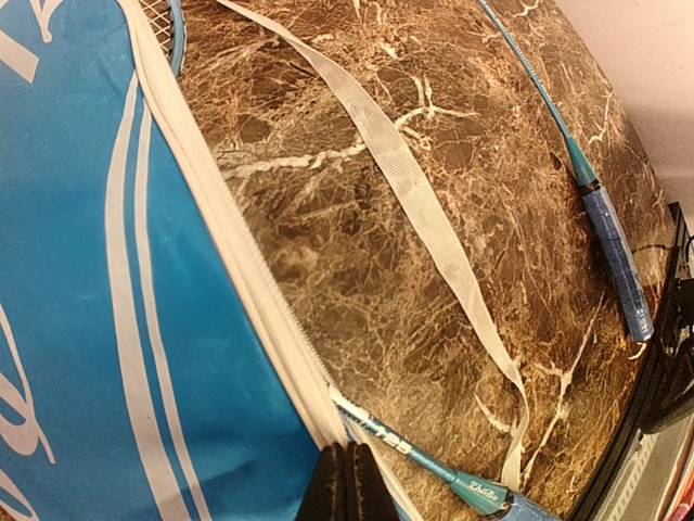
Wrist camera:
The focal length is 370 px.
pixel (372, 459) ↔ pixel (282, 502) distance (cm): 8.7
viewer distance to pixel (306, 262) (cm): 17.0
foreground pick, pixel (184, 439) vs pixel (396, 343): pixel (184, 439)
